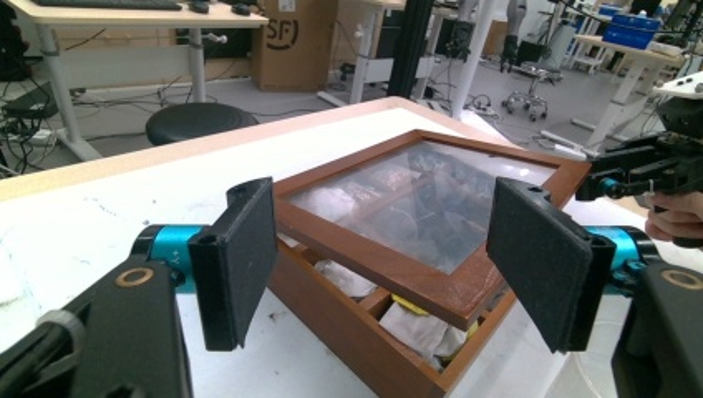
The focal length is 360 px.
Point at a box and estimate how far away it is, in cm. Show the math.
Pixel: (290, 43)
Edge pixels: (252, 43), (330, 47)
Apparent size = sqrt((330 - 252)^2 + (47 - 43)^2) = 78 px
Real size: about 57.1 cm
Distance from the camera = focal length * real size / apparent size = 360 * 57.1 / 78 = 263.5 cm
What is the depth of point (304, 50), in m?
2.659
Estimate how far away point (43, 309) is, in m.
0.240
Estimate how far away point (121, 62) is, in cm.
156.9
